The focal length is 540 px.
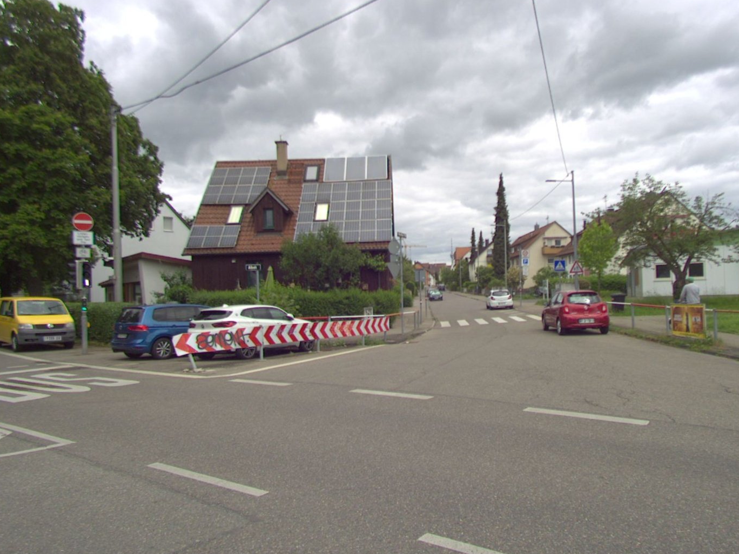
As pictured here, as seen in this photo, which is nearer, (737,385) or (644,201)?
(737,385)

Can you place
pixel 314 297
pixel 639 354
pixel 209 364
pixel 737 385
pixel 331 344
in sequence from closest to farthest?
pixel 737 385 → pixel 639 354 → pixel 209 364 → pixel 331 344 → pixel 314 297

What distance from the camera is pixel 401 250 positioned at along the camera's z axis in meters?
23.0

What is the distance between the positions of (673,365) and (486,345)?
628 cm

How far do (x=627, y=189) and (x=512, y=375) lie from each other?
22352 mm

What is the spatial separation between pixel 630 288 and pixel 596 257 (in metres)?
7.38

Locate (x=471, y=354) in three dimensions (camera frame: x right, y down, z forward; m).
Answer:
(2.62, 1.93, 13.60)

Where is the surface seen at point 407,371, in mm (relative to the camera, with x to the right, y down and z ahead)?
(782, 1900, 11008)

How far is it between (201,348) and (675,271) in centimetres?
3192

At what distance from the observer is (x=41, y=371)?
46.9 feet

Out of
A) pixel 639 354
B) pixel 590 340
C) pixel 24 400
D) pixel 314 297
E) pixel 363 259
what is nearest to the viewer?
pixel 24 400

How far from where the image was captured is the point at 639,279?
36898 mm

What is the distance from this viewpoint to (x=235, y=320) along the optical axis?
1509cm

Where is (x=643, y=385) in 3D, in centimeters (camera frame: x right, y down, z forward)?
(437, 168, 831)

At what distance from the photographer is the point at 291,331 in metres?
15.4

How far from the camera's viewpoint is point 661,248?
28068 millimetres

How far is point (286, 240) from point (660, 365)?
64.7ft

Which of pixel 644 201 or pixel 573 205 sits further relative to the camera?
pixel 573 205

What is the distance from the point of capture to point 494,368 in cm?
1074

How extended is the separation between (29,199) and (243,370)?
2580 centimetres

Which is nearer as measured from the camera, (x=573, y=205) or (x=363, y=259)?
(x=363, y=259)

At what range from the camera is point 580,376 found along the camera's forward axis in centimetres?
935

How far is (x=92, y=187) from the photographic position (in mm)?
31878
